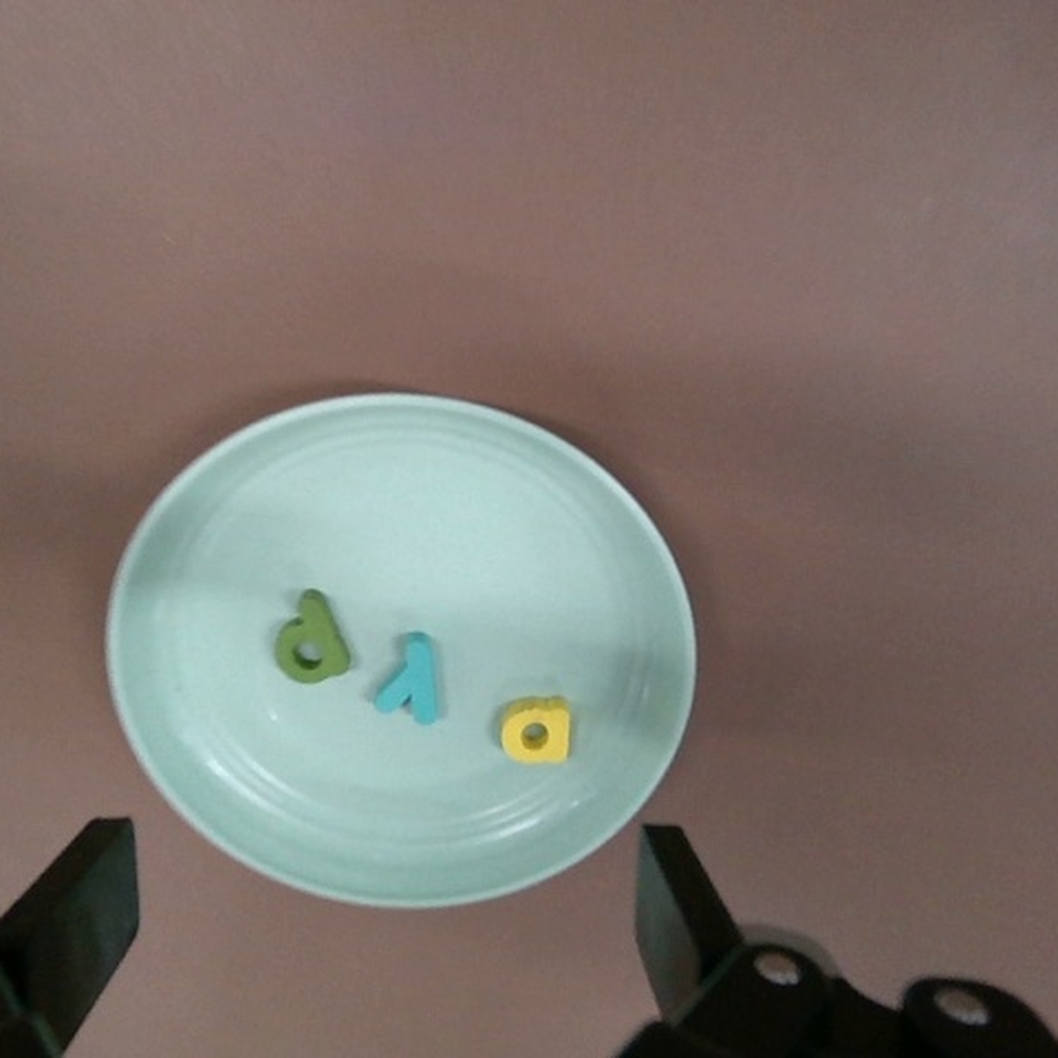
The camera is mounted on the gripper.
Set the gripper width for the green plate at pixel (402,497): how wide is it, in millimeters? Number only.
195
